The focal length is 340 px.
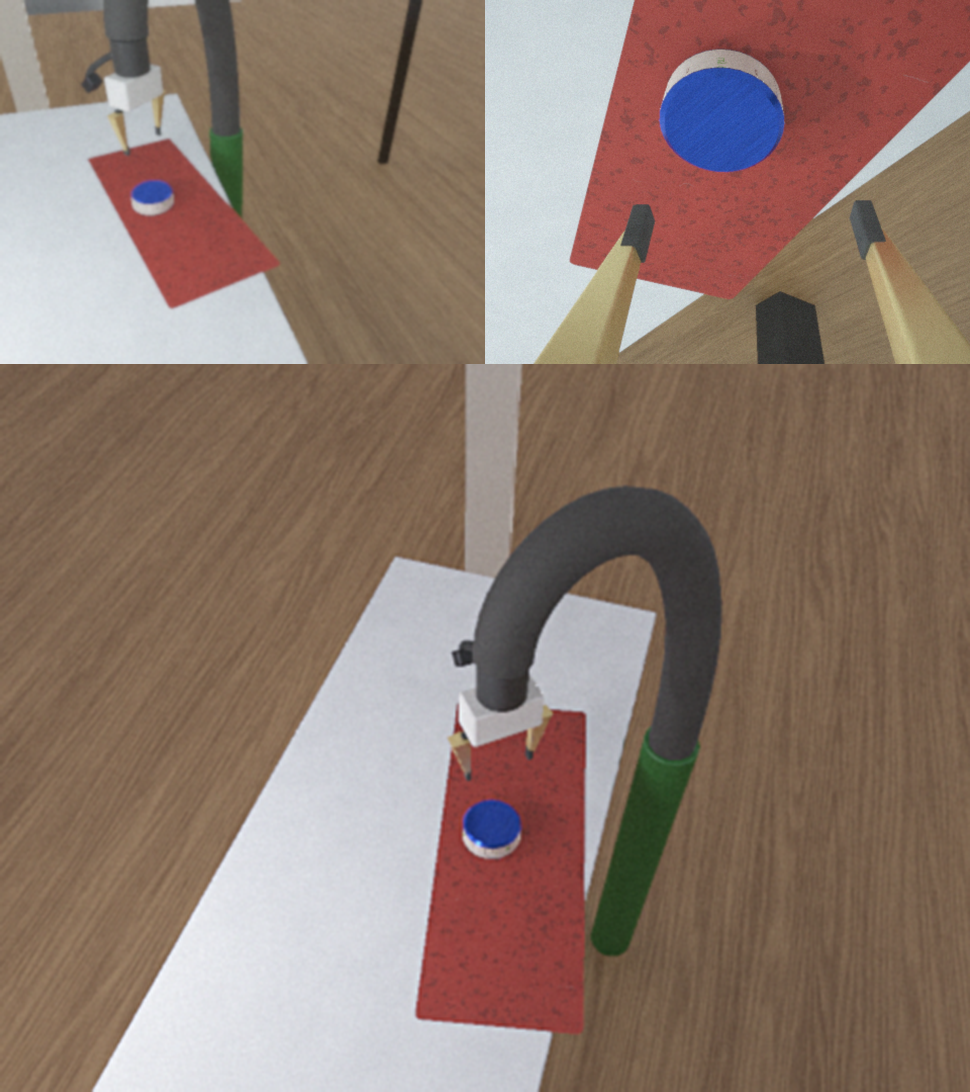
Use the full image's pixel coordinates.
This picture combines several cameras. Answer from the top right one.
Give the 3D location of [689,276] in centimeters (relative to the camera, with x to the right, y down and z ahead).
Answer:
(-4.8, 12.0, 43.3)

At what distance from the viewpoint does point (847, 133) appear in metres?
0.270

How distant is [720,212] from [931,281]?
1886 mm

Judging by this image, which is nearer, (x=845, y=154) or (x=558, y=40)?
(x=558, y=40)

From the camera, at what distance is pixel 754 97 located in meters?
0.212

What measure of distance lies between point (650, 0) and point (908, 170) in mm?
1244

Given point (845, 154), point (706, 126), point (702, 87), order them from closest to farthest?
point (702, 87) → point (706, 126) → point (845, 154)

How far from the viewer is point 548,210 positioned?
0.349 meters

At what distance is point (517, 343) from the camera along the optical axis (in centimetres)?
59.8

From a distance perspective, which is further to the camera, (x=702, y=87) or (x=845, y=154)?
(x=845, y=154)

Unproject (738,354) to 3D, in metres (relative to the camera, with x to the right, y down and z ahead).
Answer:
(0.083, 1.310, 2.572)

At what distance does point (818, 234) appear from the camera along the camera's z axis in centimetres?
150.4

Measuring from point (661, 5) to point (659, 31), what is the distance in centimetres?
1.6

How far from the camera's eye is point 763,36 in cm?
22.0

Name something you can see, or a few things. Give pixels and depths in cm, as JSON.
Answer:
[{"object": "can", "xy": [722, 111], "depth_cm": 22.0}]

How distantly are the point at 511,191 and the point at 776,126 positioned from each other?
0.861 feet

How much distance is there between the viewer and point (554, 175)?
314 millimetres

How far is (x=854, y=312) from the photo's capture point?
2.054 metres
